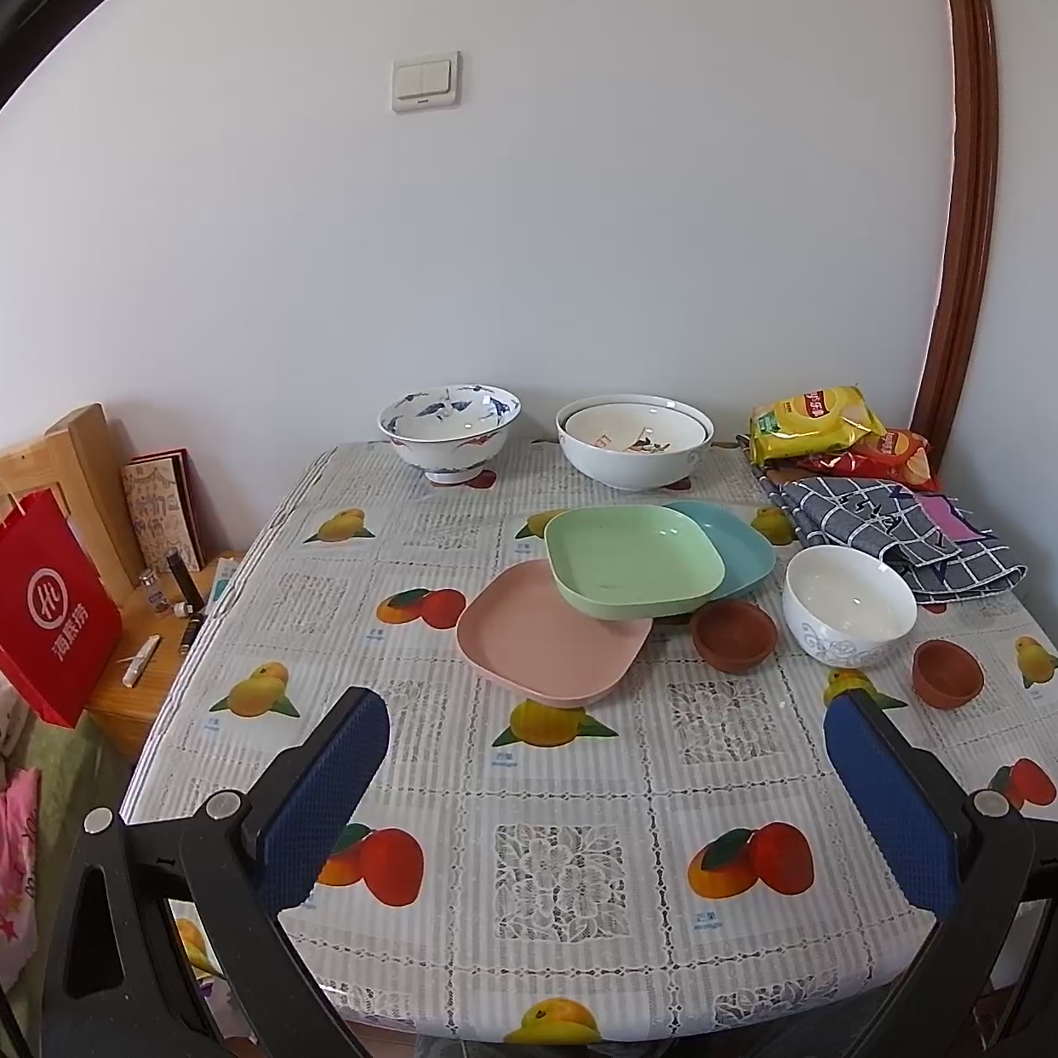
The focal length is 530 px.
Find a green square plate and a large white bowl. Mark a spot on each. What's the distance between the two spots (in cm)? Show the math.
Green square plate: at (619, 560), depth: about 46.7 cm
Large white bowl: at (638, 456), depth: about 56.5 cm
Difference across the image: about 11.2 cm
Depth difference = 56.5 - 46.7 = 9.8 cm
Distance = sqrt(difference across the image^2 + depth difference^2) = sqrt(11.2^2 + 9.8^2) = 14.9 cm
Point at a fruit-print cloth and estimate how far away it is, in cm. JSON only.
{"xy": [557, 856], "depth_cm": 28.0}
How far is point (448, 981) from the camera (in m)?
0.205
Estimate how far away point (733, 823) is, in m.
0.302
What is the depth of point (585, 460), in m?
0.593
